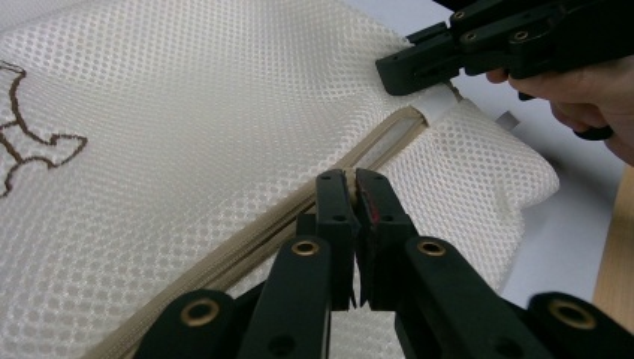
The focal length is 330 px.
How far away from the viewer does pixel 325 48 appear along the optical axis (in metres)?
0.204

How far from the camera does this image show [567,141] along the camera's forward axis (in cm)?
24.9

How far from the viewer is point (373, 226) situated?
7.5 centimetres

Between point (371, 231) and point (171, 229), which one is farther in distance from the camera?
point (171, 229)

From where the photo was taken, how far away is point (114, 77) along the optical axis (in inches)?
7.38

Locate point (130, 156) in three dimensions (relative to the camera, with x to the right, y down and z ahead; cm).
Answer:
(-9.6, -1.2, 16.6)

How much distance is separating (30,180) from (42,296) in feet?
0.212

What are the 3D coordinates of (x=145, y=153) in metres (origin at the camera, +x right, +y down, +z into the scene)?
(-0.089, -0.014, 0.168)

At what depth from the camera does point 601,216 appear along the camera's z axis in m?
0.209

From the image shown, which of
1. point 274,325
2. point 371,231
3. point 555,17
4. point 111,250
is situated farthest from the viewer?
point 555,17

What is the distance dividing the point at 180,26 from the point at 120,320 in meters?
0.182

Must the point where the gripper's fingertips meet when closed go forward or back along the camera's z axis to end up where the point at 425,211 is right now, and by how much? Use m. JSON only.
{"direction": "forward", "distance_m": 0.049}

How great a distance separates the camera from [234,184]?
133 mm

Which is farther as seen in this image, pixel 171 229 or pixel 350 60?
pixel 350 60

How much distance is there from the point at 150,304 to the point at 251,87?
0.142 metres

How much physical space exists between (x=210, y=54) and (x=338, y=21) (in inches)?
3.30

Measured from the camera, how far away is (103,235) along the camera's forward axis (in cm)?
11.9

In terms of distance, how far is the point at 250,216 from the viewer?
0.114 meters

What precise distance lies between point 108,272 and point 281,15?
18.4 cm

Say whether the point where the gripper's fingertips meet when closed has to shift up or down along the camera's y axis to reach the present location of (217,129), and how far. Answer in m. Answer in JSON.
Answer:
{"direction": "up", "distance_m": 0.035}

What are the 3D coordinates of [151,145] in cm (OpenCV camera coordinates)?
(-8.7, -1.8, 17.0)

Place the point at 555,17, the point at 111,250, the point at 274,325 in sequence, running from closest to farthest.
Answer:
the point at 274,325 < the point at 111,250 < the point at 555,17

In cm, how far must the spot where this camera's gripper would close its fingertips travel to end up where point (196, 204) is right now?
5.7

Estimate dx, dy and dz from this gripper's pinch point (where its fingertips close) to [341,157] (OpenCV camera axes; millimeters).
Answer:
(2, -18, 45)

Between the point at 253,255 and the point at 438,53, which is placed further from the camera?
the point at 438,53

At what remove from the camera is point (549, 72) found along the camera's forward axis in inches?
6.82

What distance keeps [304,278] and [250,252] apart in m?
0.048
